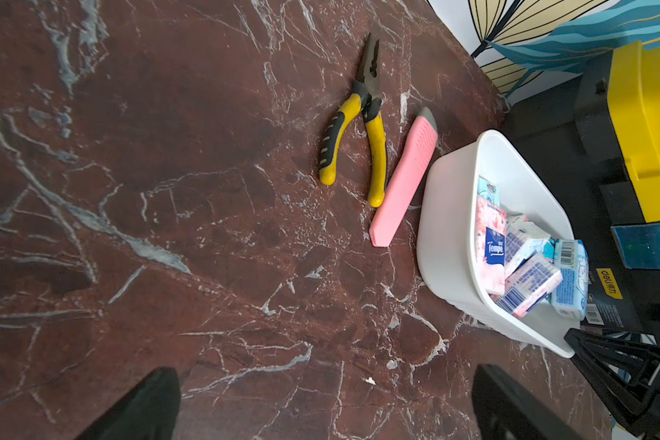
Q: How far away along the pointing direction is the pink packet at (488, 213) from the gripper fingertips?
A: 17.9 cm
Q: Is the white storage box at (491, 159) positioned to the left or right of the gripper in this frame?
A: right
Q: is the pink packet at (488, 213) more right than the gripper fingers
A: yes
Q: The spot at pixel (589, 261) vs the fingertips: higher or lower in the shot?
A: higher
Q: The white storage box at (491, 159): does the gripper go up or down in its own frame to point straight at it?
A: down
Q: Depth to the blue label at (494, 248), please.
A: 27.4 cm
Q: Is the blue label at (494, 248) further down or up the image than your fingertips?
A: up
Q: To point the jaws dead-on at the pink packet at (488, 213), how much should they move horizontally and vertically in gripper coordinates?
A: right by 14.4 cm, then down by 4.5 cm
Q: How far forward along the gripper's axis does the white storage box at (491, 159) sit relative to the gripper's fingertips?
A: 24.6 cm
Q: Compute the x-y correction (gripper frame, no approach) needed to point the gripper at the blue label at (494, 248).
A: right by 14.9 cm, then down by 7.0 cm
